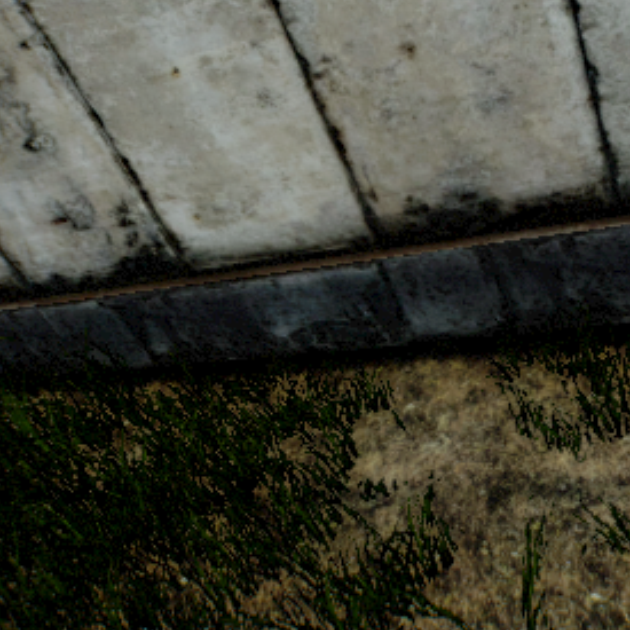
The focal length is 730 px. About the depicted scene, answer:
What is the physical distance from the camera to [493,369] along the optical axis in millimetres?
4102

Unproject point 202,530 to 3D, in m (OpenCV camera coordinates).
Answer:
(-0.50, 0.96, 3.69)

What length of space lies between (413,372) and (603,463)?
49.4 inches

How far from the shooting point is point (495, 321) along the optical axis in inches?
156

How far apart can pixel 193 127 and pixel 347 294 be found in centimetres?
124

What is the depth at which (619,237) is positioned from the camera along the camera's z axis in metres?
3.33

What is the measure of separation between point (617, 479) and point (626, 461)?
0.10m

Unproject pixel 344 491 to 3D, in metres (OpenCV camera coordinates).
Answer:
(0.17, 0.87, 3.95)

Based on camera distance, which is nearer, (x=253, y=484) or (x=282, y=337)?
(x=253, y=484)

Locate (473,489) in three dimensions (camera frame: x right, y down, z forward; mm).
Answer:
(772, 808, 3626)

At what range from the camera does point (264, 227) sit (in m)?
4.02

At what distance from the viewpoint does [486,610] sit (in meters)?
3.20

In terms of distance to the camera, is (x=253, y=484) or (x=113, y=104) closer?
(x=113, y=104)

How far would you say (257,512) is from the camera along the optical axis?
410 cm

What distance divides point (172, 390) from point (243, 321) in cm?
67

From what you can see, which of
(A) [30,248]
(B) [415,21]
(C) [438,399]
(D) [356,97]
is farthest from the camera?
(A) [30,248]

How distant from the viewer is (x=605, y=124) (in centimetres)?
299

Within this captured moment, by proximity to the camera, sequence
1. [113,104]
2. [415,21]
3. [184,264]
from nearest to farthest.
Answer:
1. [415,21]
2. [113,104]
3. [184,264]

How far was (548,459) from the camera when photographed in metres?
3.56

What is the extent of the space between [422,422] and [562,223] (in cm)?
133

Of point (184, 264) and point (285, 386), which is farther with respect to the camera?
point (285, 386)

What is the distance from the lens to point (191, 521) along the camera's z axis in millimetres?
3844

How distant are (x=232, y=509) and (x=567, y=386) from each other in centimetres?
184
